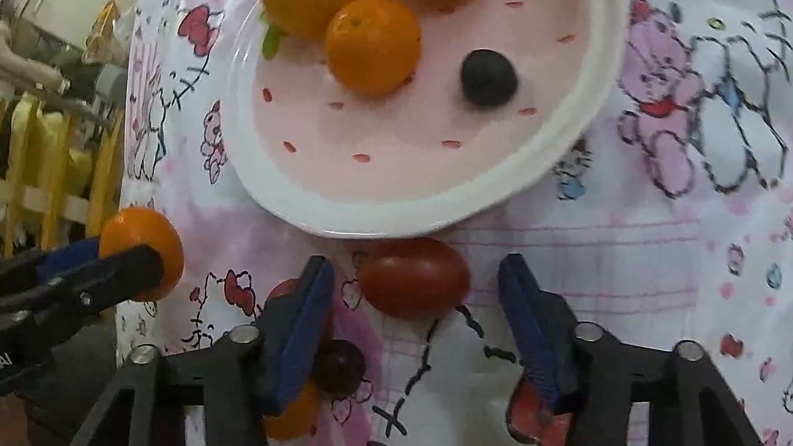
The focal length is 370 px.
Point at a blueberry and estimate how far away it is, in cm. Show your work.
Pixel: (488, 77)
Edge pixels: (489, 49), (489, 107)
Size in the image = 107 - 49 = 58 px
Actual size ≈ 2.3 cm
Depth = focal length · actual size / size in the image = 370 · 2.3 / 58 = 14.7 cm
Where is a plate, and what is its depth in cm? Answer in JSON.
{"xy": [406, 162], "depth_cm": 14.8}
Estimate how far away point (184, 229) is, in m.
0.183
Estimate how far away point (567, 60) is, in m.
0.127
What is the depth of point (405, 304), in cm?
11.6
